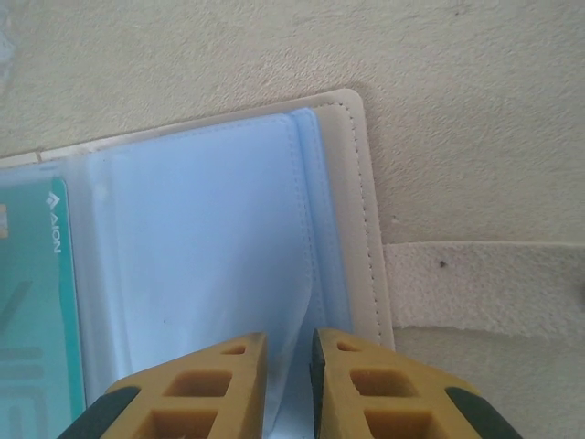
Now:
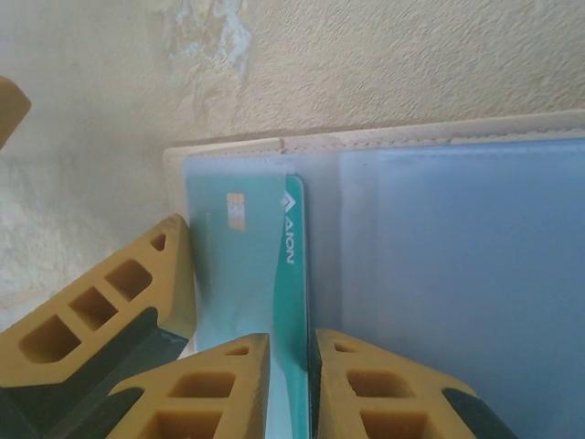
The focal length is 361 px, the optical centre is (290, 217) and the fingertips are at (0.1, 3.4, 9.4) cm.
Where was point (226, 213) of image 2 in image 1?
out of view
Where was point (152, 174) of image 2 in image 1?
out of view
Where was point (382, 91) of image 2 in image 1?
[126, 93]
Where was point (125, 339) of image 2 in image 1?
out of view
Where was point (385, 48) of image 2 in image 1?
[125, 64]
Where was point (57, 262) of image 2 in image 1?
out of view
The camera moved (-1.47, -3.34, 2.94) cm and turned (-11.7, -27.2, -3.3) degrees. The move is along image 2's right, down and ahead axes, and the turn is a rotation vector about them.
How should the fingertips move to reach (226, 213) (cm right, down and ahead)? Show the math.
In image 1: out of view, so can't triangulate
Depth by eye ≈ 11.5 cm
Right of the camera = (x - centre x) * depth / focal length = (226 - 290) * 11.5 / 361 = -2.0 cm
Down from the camera = (y - centre y) * depth / focal length = (213 - 217) * 11.5 / 361 = -0.1 cm
From the fingertips = (right, down, depth) - fingertips = (-2.0, -0.1, 11.5) - (0.1, 3.4, 9.4) = (-2.1, -3.5, 2.1) cm
Between the fingers? no
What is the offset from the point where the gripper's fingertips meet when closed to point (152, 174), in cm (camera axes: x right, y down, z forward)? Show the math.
In image 1: out of view, so can't triangulate
Depth by eye ≈ 14.8 cm
Right of the camera = (x - centre x) * depth / focal length = (152 - 290) * 14.8 / 361 = -5.7 cm
Down from the camera = (y - centre y) * depth / focal length = (174 - 217) * 14.8 / 361 = -1.8 cm
From the fingertips = (right, down, depth) - fingertips = (-5.7, -1.8, 14.8) - (0.1, 3.4, 9.4) = (-5.8, -5.2, 5.4) cm
Between the fingers? no
